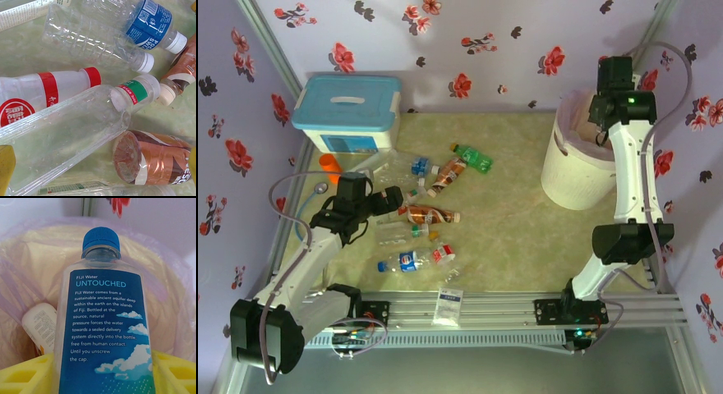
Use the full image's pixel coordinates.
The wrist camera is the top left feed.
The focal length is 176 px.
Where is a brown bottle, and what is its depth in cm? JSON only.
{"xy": [153, 158], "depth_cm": 17.8}
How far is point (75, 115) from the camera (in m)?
0.164
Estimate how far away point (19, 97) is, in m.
0.164
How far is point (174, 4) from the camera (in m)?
0.344
